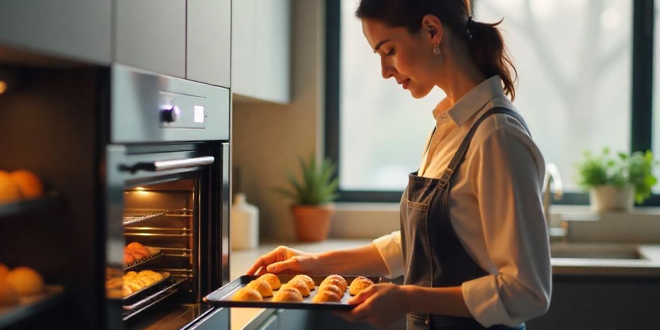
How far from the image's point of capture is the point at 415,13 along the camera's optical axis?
4.47ft

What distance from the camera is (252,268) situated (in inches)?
66.1

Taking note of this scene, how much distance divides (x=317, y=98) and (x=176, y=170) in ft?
5.61

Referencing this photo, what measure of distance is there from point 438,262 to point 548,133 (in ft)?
6.08

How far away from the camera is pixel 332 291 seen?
147cm

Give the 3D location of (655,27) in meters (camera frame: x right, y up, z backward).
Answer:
(1.43, 0.60, -2.93)

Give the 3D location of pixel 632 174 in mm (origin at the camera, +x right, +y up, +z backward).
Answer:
(1260, -40, -2789)

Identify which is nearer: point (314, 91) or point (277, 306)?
point (277, 306)

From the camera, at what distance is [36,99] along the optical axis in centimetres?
113

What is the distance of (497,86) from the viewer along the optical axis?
4.53 feet

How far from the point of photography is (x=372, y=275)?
174 cm

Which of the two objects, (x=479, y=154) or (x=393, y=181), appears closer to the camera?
(x=479, y=154)

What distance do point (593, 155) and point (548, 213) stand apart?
50 centimetres

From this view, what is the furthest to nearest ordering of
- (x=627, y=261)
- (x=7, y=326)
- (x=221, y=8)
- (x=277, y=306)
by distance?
1. (x=627, y=261)
2. (x=221, y=8)
3. (x=277, y=306)
4. (x=7, y=326)

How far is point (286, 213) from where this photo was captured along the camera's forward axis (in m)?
3.08

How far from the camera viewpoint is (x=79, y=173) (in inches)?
44.2

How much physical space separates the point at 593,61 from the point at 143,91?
2332 mm

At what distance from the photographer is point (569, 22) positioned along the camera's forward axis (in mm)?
2997

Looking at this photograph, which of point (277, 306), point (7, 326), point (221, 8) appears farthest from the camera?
point (221, 8)

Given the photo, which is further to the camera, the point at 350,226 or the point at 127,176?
the point at 350,226

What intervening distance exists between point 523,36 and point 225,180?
1.84 metres

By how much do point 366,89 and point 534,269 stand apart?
205 centimetres

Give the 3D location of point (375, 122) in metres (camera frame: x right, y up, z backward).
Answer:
(0.21, 0.20, -3.15)
